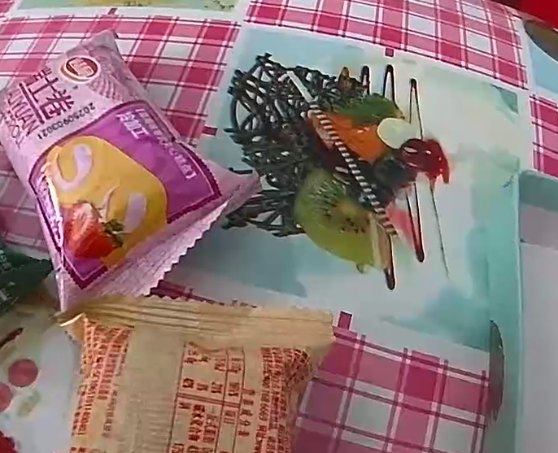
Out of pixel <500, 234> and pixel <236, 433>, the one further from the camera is pixel <500, 234>.
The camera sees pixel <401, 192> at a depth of 7 in.
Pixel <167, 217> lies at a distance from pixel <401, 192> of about 3 in.
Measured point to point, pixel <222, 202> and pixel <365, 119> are 3 in apart.
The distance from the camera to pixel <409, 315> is 6 in.
